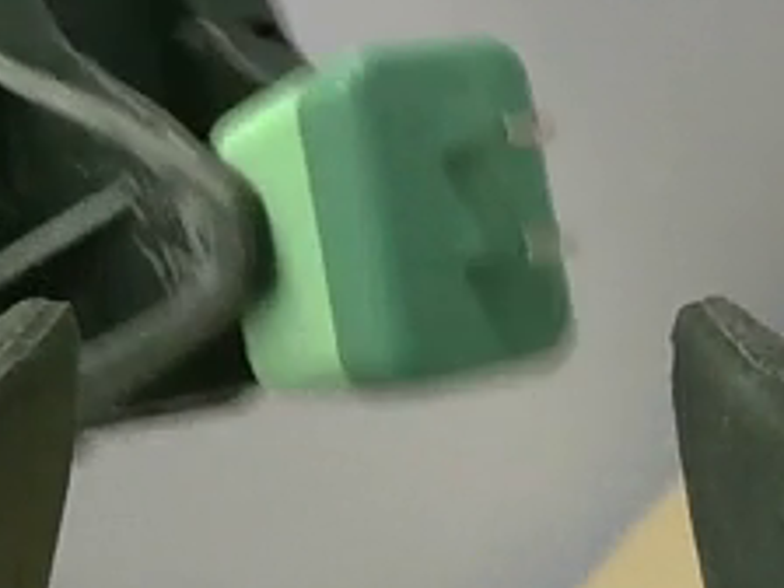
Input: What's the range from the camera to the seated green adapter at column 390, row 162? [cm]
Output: I'd say 16.0 cm.
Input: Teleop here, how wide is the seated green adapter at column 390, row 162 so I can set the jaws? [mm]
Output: About 36 mm.
